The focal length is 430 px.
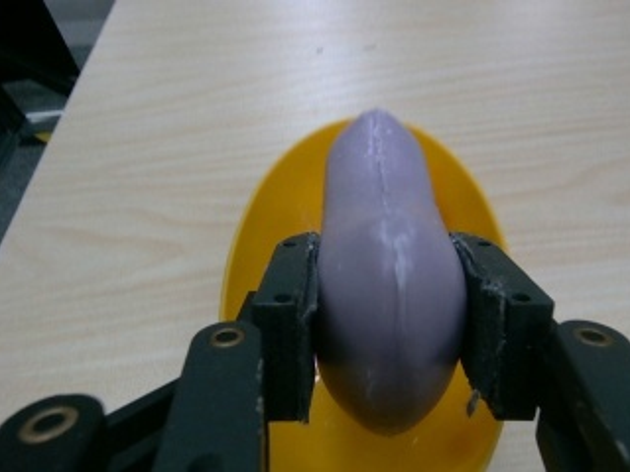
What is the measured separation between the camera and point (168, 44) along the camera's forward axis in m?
0.313

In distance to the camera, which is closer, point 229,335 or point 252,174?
point 229,335

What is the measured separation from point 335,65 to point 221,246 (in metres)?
0.155

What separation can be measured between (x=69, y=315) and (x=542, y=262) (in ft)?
0.651

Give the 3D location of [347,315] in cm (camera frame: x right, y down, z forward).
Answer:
(0.6, 1.4, 7.7)

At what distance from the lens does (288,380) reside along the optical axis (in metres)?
0.076

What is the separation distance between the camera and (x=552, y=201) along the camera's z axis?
0.197 m

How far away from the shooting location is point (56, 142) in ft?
0.825

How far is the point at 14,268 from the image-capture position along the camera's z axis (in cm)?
19.9

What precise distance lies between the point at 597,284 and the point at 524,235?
1.40 inches

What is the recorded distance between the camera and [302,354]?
7.6 cm

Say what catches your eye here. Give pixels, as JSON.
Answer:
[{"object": "yellow oval dish", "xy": [270, 231]}]

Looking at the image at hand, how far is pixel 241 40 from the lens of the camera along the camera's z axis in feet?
1.014

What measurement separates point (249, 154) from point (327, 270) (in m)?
0.163

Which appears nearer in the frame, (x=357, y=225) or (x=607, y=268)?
(x=357, y=225)

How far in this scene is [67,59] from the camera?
4.928 feet

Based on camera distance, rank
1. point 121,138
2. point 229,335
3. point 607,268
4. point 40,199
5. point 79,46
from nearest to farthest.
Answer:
point 229,335
point 607,268
point 40,199
point 121,138
point 79,46

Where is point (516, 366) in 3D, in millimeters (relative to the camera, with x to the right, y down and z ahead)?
(35, 23, 72)
